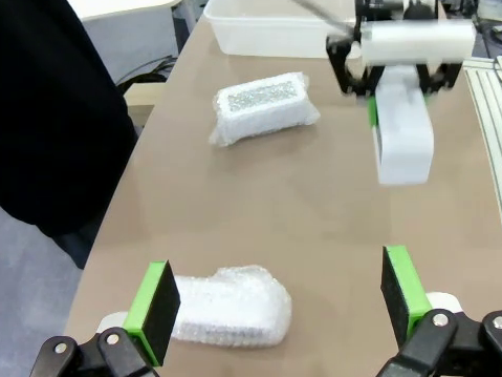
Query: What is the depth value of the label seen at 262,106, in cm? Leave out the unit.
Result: 59
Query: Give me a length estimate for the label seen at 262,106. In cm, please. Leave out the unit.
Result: 15
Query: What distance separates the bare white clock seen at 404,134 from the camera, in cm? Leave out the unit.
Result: 33
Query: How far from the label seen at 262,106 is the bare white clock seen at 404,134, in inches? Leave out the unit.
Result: 12
